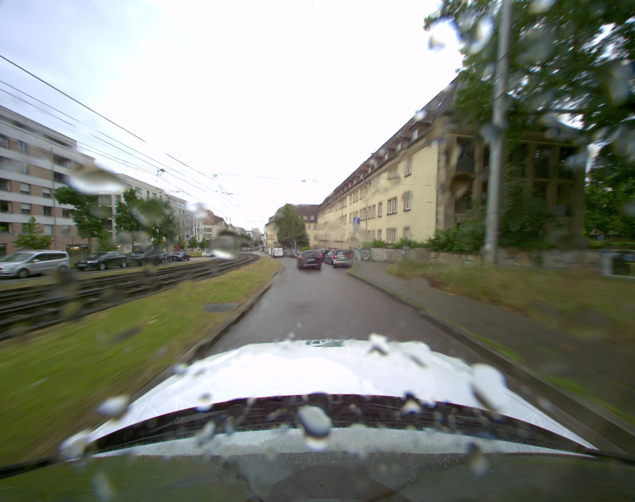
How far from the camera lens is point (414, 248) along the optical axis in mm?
19660

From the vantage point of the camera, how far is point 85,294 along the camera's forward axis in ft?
27.9

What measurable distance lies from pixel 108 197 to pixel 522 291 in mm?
73995

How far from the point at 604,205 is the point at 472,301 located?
6457 centimetres

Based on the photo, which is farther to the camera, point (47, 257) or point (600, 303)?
point (47, 257)

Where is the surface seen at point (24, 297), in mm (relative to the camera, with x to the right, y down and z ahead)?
(-10987, 1732, 8762)

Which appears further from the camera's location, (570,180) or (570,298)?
(570,180)

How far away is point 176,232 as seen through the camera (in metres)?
36.8

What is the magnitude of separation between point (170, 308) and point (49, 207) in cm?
5253

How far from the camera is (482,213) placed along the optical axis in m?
21.2

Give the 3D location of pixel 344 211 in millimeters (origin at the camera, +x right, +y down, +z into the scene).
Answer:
(5111, -8602, 53865)

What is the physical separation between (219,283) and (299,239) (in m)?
57.9

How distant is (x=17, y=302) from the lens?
733cm

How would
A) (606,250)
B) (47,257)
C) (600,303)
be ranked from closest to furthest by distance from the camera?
(600,303)
(606,250)
(47,257)

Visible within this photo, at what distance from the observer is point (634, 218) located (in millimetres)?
42344

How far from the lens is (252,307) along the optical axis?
640 cm

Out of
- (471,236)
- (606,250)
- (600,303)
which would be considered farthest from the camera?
(471,236)

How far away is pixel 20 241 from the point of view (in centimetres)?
2818

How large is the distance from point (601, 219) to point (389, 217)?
44448 mm

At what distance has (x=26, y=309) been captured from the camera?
20.3 ft

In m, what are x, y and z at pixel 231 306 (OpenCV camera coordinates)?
(-2.24, 1.40, 5.87)

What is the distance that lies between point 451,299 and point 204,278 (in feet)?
35.5

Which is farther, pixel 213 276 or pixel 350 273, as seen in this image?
pixel 350 273
